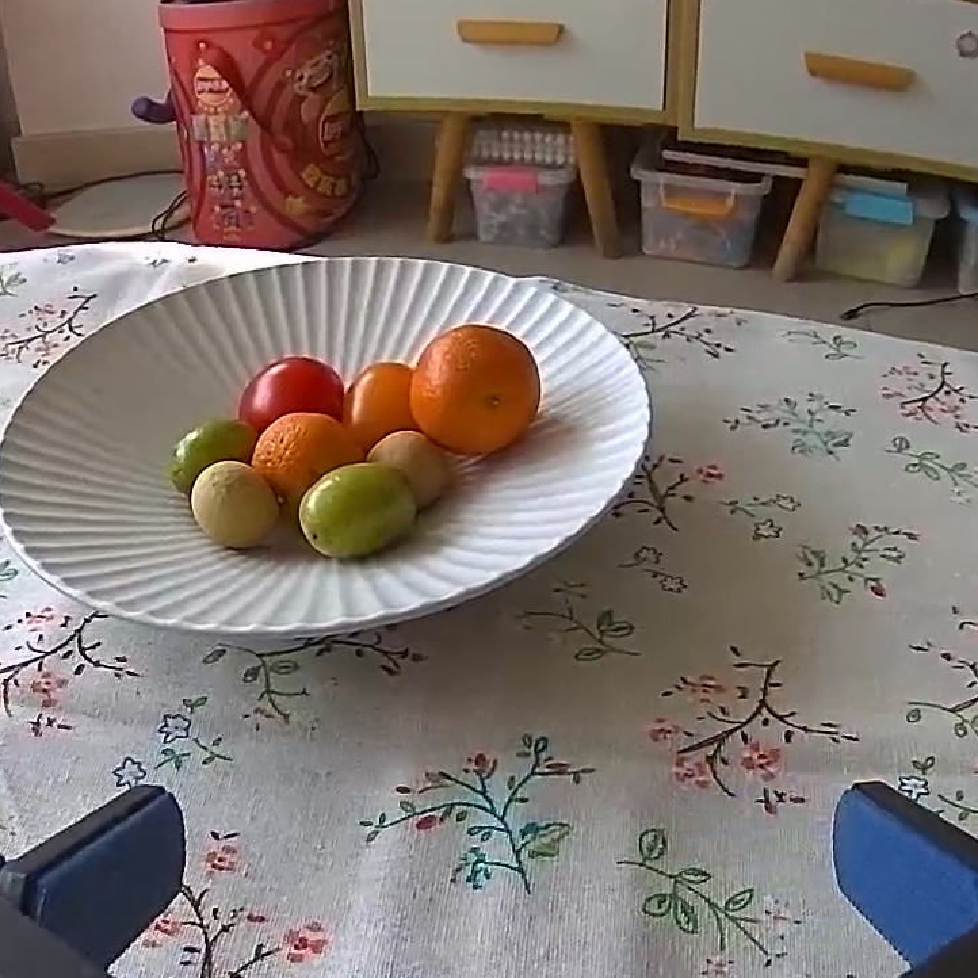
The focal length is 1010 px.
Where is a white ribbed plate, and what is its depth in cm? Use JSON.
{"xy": [98, 520], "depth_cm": 28.7}
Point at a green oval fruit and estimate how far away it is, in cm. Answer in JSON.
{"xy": [362, 508], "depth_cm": 28.4}
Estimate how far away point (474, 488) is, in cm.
31.7
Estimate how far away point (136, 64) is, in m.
1.405
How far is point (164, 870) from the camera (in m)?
0.115
